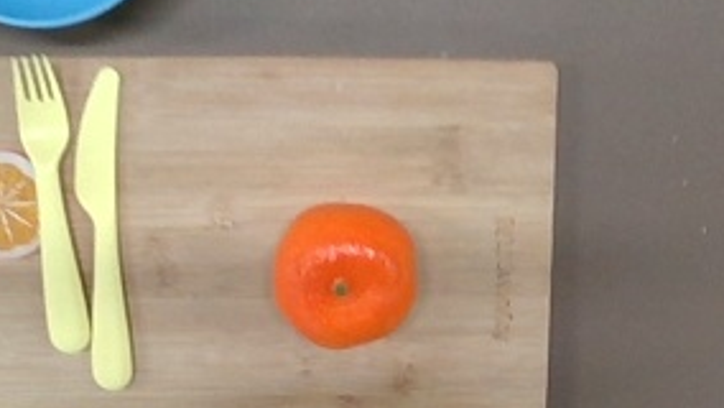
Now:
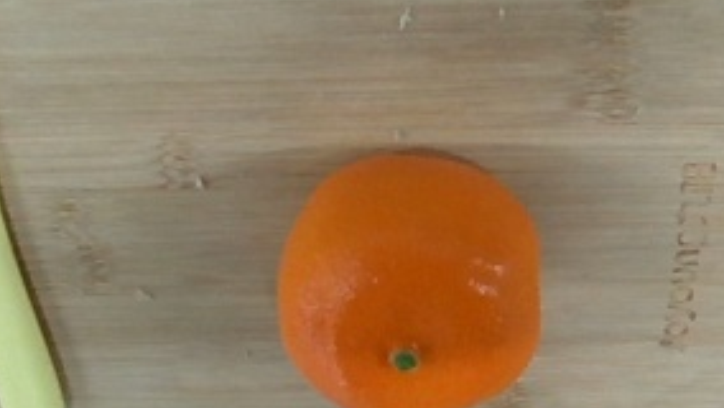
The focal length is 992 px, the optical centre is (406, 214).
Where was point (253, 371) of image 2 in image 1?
[250, 352]
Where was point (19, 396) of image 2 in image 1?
[105, 364]
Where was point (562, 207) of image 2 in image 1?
[431, 245]
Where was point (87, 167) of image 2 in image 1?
[170, 214]
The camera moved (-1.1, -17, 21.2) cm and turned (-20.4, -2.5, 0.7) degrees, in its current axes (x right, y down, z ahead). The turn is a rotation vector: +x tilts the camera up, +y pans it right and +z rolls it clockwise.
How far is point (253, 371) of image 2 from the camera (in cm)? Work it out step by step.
In image 1: (250, 352)
Lens distortion: small
With the camera's turn undone = (250, 352) rotated by (20.4, 2.5, -0.7) degrees = (292, -4)
Disparity in y = -4 − 371 = -375 px
Pixels from centre = -4 − 214 = -218 px
Depth = (focal length × move down − pixels from centre × move ahead) / disparity = (992 × (-17) − (-218) × 21.2) / (-375) = (-16864 − (-4621.6)) / (-375) = -12242.4 / (-375) = 32.6 cm
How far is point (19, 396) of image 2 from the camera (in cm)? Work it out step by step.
In image 1: (105, 364)
Lens distortion: small
With the camera's turn undone = (105, 364) rotated by (20.4, 2.5, -0.7) degrees = (149, 10)
Disparity in y = 10 − 396 = -386 px
Pixels from centre = 10 − 214 = -204 px
Depth = (focal length × move down − pixels from centre × move ahead) / disparity = (992 × (-17) − (-204) × 21.2) / (-386) = (-16864 − (-4324.8)) / (-386) = -12539.2 / (-386) = 32.5 cm
